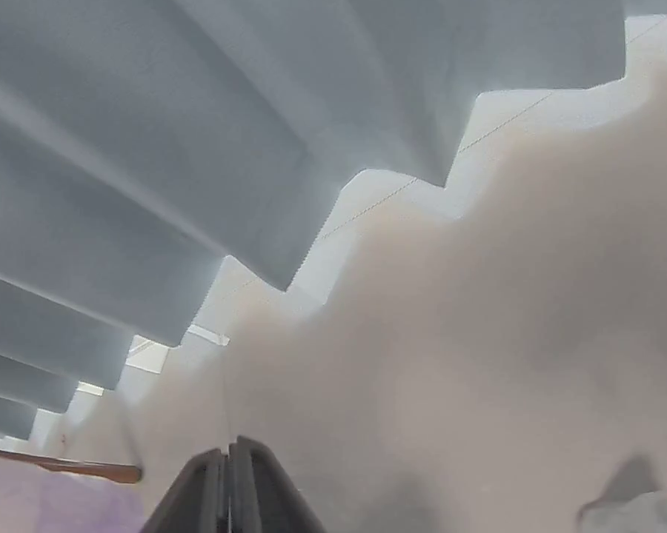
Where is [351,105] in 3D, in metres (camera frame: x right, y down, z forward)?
(0.023, -0.160, 0.372)

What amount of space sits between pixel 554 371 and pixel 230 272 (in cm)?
44.3

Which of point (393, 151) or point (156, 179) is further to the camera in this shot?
point (393, 151)

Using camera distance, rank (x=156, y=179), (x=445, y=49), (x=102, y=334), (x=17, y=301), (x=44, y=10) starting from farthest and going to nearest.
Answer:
(x=102, y=334) → (x=17, y=301) → (x=445, y=49) → (x=156, y=179) → (x=44, y=10)

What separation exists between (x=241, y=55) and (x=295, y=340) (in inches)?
12.74

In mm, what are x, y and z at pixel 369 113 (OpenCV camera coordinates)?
(39, -149, 368)

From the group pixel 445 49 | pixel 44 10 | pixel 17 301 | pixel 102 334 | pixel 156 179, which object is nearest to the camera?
pixel 44 10

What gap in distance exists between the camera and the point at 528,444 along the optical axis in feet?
1.00

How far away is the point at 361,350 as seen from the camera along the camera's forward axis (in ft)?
1.38

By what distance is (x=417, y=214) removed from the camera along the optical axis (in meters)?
0.46

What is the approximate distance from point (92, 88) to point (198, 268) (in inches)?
11.69

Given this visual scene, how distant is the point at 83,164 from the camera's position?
25.7cm

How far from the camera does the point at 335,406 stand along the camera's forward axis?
0.41 meters

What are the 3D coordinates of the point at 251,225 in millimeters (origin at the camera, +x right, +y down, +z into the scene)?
(-84, -43, 393)

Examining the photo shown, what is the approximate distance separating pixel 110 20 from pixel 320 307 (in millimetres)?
373

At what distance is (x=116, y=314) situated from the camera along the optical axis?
1.389ft

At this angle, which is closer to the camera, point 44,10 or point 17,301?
point 44,10

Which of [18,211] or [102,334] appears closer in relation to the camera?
[18,211]

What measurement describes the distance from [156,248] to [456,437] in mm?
393

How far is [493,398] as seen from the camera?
1.106 feet

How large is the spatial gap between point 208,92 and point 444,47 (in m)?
0.23

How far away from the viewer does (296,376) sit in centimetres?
44.4

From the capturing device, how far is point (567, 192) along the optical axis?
379 millimetres
